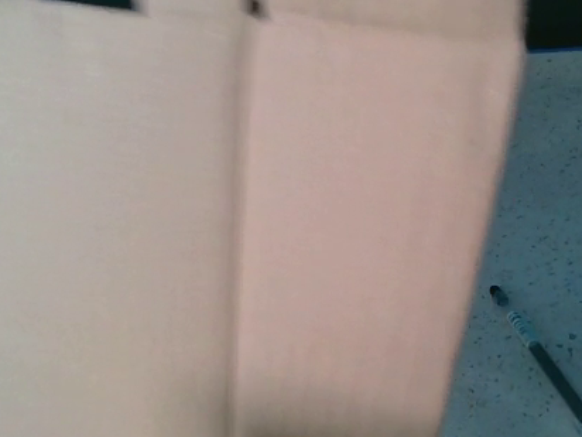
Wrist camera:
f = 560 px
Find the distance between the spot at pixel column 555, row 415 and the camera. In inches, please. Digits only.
10.8
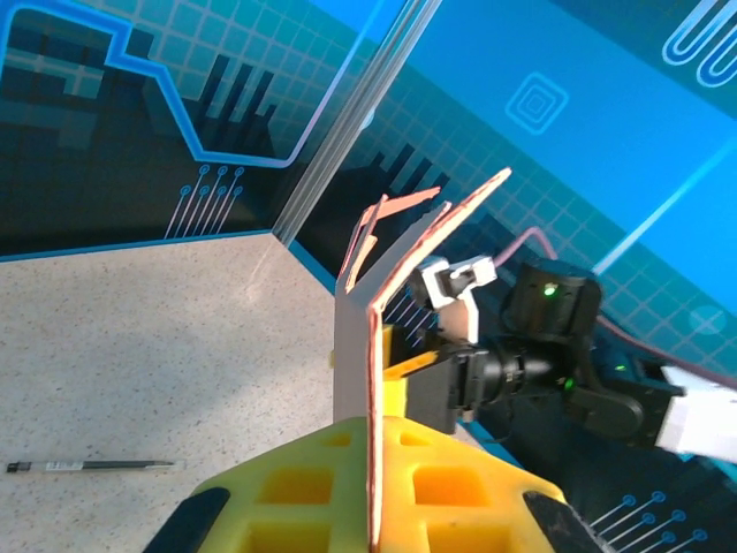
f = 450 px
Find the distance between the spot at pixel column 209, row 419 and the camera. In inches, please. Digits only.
20.0
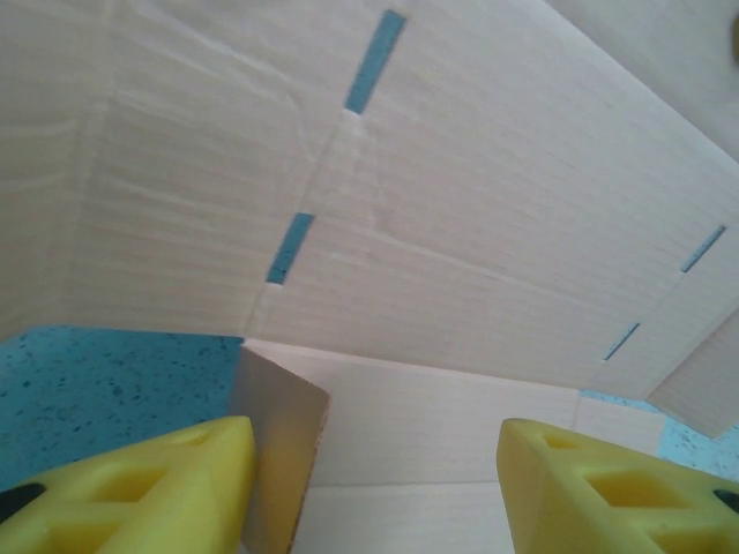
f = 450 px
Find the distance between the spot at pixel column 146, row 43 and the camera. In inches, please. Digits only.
2.9
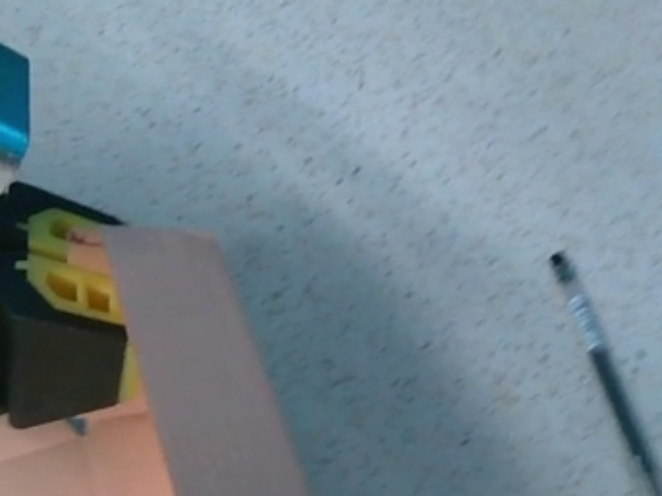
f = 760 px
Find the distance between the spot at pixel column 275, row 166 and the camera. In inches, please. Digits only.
16.1
